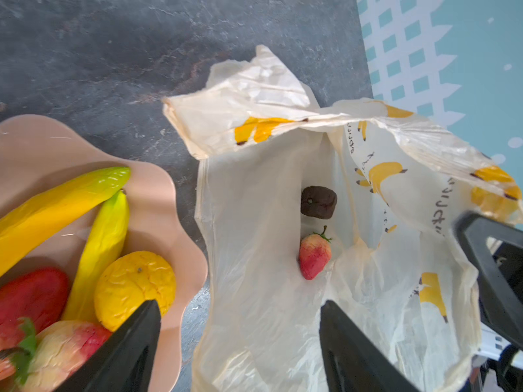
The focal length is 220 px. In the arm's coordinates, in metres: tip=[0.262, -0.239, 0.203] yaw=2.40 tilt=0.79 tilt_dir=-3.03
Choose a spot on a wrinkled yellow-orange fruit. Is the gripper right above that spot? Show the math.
Wrinkled yellow-orange fruit: pixel (136, 288)
Going straight down, the gripper lands at: (156, 260)
Offset right in the image: about -0.020 m
Offset up in the image: about -0.015 m
Image right, in the arm's axes = (cos(yaw), sin(yaw)) = (cos(2.40), sin(2.40)) = (-0.737, 0.675)
Image up, in the arm's axes = (-sin(yaw), cos(yaw)) = (-0.675, -0.737)
Move = offset right * image right + offset up * image up = -0.020 * (-0.737, 0.675) + (-0.015) * (-0.675, -0.737) = (0.025, -0.002) m
Target = tip + move = (0.262, -0.239) + (0.025, -0.002) = (0.287, -0.241) m
Length of the move = sqrt(0.025^2 + (-0.002)^2) = 0.025 m
Lined up (within 0.02 m)? 0.025 >= 0.02, so no
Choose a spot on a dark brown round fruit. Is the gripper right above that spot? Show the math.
Dark brown round fruit: pixel (319, 202)
Going straight down, the gripper lands at: (156, 260)
Offset right in the image: about 0.271 m
Offset up in the image: about 0.057 m
Image right, in the arm's axes = (cos(yaw), sin(yaw)) = (cos(2.40), sin(2.40)) = (-0.737, 0.675)
Image up, in the arm's axes = (-sin(yaw), cos(yaw)) = (-0.675, -0.737)
Move = offset right * image right + offset up * image up = 0.271 * (-0.737, 0.675) + 0.057 * (-0.675, -0.737) = (-0.238, 0.141) m
Target = tip + move = (0.262, -0.239) + (-0.238, 0.141) = (0.024, -0.098) m
Length of the move = sqrt((-0.238)^2 + 0.141^2) = 0.277 m
Lined up (within 0.02 m)? 0.277 >= 0.02, so no
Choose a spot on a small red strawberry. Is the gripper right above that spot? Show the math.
Small red strawberry: pixel (315, 253)
Going straight down, the gripper lands at: (156, 260)
Offset right in the image: about 0.255 m
Offset up in the image: about -0.021 m (measured parallel to the ground, though from here the point appears above the landing spot)
Image right, in the arm's axes = (cos(yaw), sin(yaw)) = (cos(2.40), sin(2.40)) = (-0.737, 0.675)
Image up, in the arm's axes = (-sin(yaw), cos(yaw)) = (-0.675, -0.737)
Move = offset right * image right + offset up * image up = 0.255 * (-0.737, 0.675) + (-0.021) * (-0.675, -0.737) = (-0.174, 0.188) m
Target = tip + move = (0.262, -0.239) + (-0.174, 0.188) = (0.088, -0.051) m
Length of the move = sqrt((-0.174)^2 + 0.188^2) = 0.256 m
Lined up (within 0.02 m)? 0.256 >= 0.02, so no
